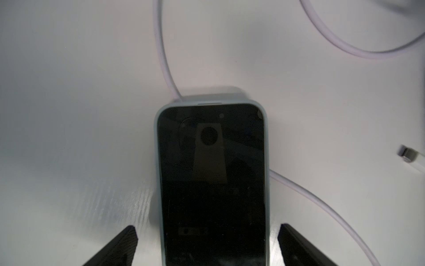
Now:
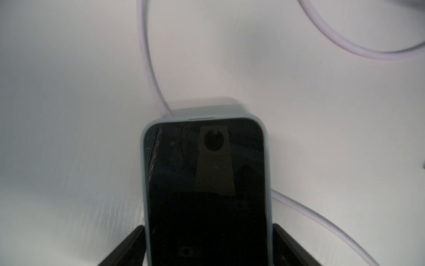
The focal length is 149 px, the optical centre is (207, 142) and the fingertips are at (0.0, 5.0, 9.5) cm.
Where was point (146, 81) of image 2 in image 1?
[159, 67]
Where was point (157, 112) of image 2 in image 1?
[168, 98]
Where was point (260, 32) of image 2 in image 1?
[263, 29]
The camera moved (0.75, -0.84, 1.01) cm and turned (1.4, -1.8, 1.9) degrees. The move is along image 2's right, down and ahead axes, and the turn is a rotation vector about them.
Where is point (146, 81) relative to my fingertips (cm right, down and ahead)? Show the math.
Match in image 1: (159, 67)
Lens distortion: small
Corrected for the turn = (159, 67) rotated by (-1.4, 1.8, -1.9) degrees = (162, 74)
Disparity in x = 162 - 146 = 16 px
Pixels from centre = 162 - 207 = -45 px
Depth = (focal length × move right - pixels from centre × move ahead) / disparity = (149 × 0.75 - (-45) × 1.01) / 16 = (111.75 - (-45.45)) / 16 = 157.2 / 16 = 9.8 cm
Right of the camera ≈ -4.1 cm
Down from the camera ≈ -3.8 cm
From the fingertips = (right, down, depth) - fingertips = (-4.1, -3.8, 9.8) - (0.0, 5.0, 9.5) = (-4.1, -8.8, 0.3) cm
Between the fingers? no
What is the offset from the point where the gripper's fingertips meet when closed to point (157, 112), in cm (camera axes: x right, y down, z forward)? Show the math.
Match in image 1: (168, 98)
Lens distortion: small
Corrected for the turn = (168, 98) rotated by (-1.4, 1.8, -1.9) degrees = (172, 103)
Disparity in x = 172 - 157 = 15 px
Pixels from centre = 172 - 207 = -35 px
Depth = (focal length × move right - pixels from centre × move ahead) / disparity = (149 × 0.75 - (-35) × 1.01) / 15 = (111.75 - (-35.35)) / 15 = 147.1 / 15 = 9.8 cm
Right of the camera ≈ -3.3 cm
Down from the camera ≈ -1.8 cm
From the fingertips = (right, down, depth) - fingertips = (-3.3, -1.8, 9.8) - (0.0, 5.0, 9.5) = (-3.3, -6.8, 0.3) cm
Between the fingers? no
